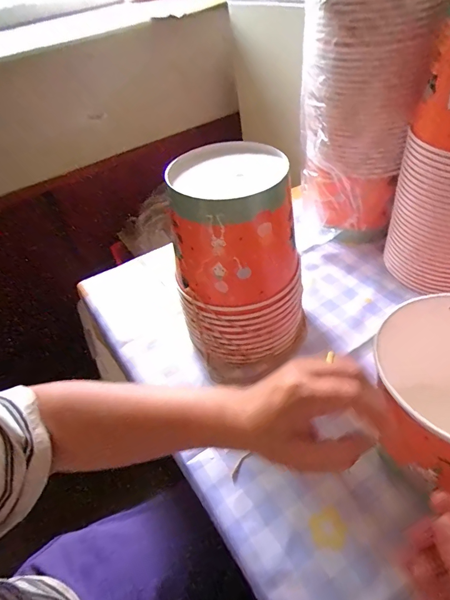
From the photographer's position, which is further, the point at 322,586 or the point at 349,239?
the point at 349,239

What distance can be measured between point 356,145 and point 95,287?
48.6cm

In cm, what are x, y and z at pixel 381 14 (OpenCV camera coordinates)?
(17.6, -31.9, 43.7)

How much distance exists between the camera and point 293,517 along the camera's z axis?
370mm

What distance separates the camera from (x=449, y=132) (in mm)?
448

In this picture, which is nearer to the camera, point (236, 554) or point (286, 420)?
point (286, 420)

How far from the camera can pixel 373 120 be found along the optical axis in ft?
1.737

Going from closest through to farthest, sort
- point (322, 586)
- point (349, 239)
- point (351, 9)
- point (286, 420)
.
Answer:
point (286, 420), point (322, 586), point (351, 9), point (349, 239)

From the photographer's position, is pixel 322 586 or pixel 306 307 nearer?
pixel 322 586

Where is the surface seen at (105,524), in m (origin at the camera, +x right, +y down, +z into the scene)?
(-0.163, 0.307, 0.533)

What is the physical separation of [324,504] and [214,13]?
1207 millimetres

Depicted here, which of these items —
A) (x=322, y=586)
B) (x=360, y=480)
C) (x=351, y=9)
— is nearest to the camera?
(x=322, y=586)

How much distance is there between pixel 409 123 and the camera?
1.725 ft

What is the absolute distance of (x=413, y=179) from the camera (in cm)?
52.5

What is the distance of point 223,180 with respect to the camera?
46.8 centimetres

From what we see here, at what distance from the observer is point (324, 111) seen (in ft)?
1.787

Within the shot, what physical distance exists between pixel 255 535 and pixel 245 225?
297 millimetres

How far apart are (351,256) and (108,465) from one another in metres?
0.490

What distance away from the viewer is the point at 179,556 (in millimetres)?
490

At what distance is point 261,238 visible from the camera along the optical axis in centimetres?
40.4

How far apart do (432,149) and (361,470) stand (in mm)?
388

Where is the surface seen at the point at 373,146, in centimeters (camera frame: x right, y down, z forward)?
(21.2, -21.9, 55.8)

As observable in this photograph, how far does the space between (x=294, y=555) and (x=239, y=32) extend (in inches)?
51.77
